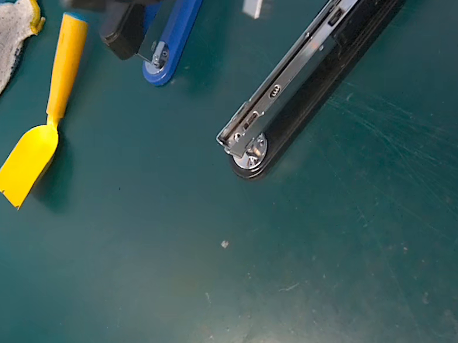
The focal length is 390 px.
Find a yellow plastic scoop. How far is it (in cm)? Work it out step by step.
Pixel: (26, 165)
Edges: (9, 201), (85, 22)
Apparent span = √((85 - 9)² + (201 - 22)²) = 194 px
True span ≈ 19.6 cm
Depth = focal length × true span / apparent span = 390 × 19.6 / 194 = 39.4 cm
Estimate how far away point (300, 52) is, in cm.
25.0
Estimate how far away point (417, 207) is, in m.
0.22
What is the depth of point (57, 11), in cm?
47.6
